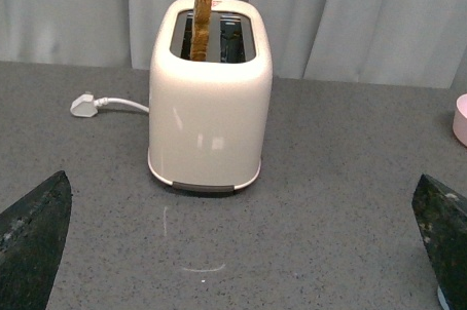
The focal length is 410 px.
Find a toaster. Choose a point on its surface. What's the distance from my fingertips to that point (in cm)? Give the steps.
Where the fingertips would meet: pixel (242, 187), depth ≈ 10.2 cm
Toaster: pixel (209, 104), depth ≈ 40.5 cm
Ahead = object depth - fingertip depth = 40.5 - 10.2 = 30.3 cm
Right of the fingertips ≈ -0.2 cm
Down from the fingertips ≈ -2.7 cm
Total distance = √(ahead² + right² + down²) = √(30.3² + (-0.2)² + (-2.7)²) = 30.4 cm
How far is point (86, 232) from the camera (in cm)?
42.7
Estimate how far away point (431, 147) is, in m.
0.583
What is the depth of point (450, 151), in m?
0.578
